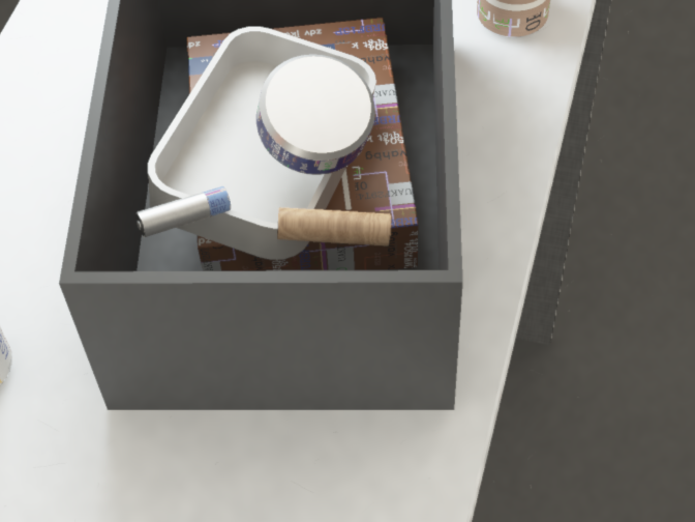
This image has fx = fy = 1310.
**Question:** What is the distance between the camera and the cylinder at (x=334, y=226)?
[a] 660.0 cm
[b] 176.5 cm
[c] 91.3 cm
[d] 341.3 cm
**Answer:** c

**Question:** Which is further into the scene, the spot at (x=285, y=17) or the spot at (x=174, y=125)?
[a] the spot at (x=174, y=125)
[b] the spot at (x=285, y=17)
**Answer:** b

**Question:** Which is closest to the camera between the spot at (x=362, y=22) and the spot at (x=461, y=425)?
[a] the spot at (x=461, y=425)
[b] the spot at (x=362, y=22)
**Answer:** a

